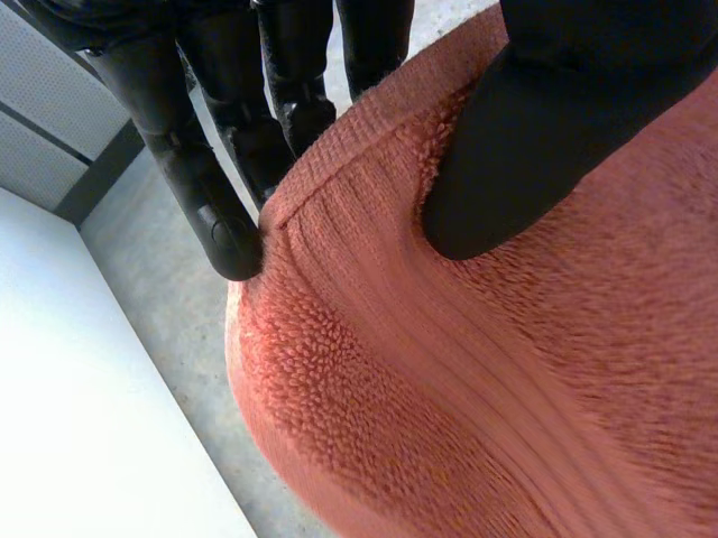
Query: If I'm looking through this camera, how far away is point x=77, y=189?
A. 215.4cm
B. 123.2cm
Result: B
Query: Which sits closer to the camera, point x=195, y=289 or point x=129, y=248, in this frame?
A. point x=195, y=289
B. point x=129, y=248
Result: A
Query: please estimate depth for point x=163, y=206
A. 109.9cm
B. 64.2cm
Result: A
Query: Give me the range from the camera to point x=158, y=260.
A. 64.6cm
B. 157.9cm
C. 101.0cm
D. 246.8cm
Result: C
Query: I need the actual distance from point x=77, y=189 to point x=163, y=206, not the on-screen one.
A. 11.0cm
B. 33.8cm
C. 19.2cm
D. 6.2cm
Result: B
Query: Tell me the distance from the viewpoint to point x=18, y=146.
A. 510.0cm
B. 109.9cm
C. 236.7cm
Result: B
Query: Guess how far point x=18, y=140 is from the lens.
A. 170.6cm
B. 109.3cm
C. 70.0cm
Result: B
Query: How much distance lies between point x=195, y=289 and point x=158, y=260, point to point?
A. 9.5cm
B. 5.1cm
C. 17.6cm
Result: C
